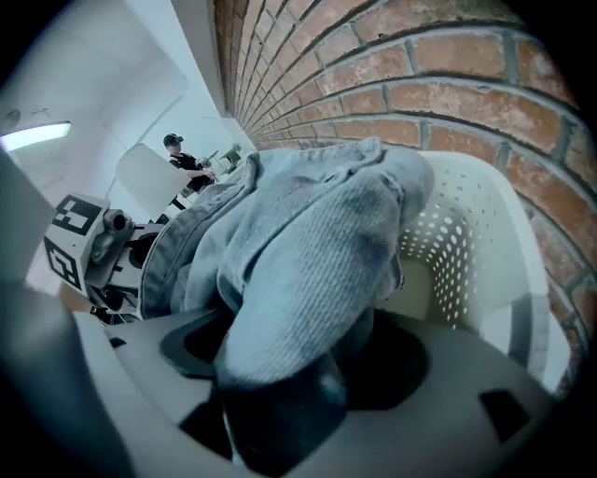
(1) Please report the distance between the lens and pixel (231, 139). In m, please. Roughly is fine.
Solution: 1.84 m.
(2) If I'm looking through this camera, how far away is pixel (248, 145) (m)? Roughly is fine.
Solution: 1.91 m.
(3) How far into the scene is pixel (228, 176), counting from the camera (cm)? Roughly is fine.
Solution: 138 cm.
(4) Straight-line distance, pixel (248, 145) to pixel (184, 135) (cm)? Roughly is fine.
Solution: 104 cm.
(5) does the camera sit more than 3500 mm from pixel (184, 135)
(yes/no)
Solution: No.
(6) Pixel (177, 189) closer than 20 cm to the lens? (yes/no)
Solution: No.
